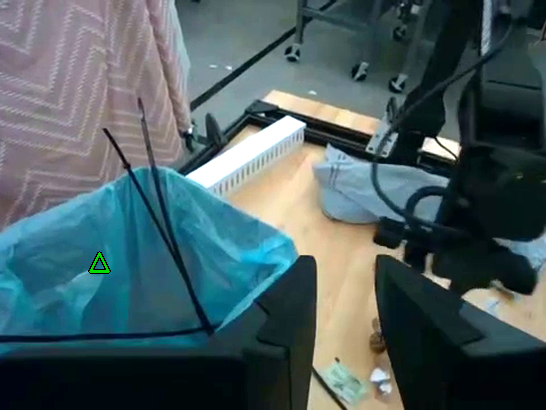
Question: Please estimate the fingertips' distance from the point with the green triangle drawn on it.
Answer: 30.3 centimetres

